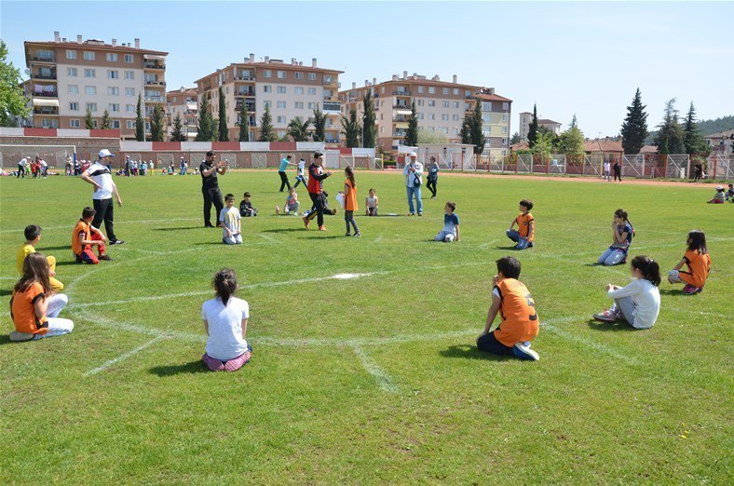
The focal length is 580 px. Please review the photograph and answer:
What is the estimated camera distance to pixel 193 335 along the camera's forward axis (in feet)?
24.0

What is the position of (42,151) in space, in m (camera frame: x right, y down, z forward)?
(-37.54, -10.61, 66.94)

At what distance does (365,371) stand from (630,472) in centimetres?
272

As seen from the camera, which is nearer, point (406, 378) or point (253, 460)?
point (253, 460)

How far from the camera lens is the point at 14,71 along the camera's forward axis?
70062mm

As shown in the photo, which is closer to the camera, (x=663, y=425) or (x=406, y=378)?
(x=663, y=425)

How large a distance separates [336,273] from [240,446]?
6508 millimetres

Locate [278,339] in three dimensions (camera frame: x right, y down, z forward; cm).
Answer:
(-111, 120, 719)

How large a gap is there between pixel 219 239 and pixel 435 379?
10.3 meters

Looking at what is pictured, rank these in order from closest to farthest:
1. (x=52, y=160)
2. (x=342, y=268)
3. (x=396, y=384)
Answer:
1. (x=396, y=384)
2. (x=342, y=268)
3. (x=52, y=160)

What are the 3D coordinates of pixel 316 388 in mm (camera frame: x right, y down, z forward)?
(-497, 1426, 5664)

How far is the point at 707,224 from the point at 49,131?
70.7 m

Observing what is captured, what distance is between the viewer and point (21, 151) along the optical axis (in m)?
65.9

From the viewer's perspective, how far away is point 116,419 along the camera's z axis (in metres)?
5.05

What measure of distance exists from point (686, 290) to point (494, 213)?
12.5m

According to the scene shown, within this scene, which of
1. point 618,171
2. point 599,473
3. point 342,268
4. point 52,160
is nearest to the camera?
point 599,473

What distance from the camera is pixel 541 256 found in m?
12.9

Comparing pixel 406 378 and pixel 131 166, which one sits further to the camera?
pixel 131 166

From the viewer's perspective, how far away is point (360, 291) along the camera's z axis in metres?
9.59

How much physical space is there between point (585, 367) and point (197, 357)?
14.1ft

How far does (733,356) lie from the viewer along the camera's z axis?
6.63m

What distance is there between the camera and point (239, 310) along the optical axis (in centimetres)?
632

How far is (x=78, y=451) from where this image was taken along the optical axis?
4520mm
